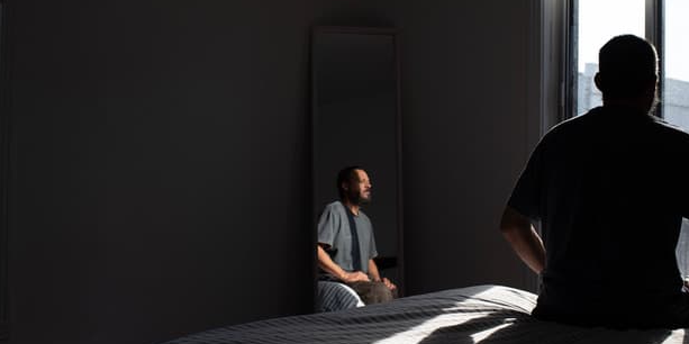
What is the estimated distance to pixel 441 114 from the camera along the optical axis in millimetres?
4709

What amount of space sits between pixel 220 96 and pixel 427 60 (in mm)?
1102

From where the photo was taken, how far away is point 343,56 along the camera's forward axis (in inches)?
185

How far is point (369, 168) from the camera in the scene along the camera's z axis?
465cm

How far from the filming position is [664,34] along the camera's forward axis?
13.6 feet

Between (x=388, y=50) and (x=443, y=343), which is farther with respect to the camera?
(x=388, y=50)

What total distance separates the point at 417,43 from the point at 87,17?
1.71 metres

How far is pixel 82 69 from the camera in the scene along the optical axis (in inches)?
149

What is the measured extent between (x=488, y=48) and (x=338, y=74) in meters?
0.74

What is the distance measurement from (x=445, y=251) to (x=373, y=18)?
4.14 feet

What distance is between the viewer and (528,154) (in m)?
4.40

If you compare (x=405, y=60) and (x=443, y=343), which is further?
(x=405, y=60)

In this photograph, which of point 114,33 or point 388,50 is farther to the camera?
point 388,50

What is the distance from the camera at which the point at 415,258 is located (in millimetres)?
4791

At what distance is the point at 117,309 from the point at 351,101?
60.5 inches

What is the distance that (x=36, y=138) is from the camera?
3.63 metres

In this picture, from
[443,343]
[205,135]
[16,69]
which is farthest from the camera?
[205,135]

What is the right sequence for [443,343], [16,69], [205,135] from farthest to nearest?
[205,135] > [16,69] > [443,343]

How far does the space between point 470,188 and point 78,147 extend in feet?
6.15

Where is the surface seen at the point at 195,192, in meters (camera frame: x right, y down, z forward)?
(-0.66, 0.09, 4.20)

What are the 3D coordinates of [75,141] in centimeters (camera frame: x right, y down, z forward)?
(-106, -12, 376)

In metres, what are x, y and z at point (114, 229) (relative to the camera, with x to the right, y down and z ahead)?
(-0.94, 0.24, 3.89)

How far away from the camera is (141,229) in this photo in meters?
3.99
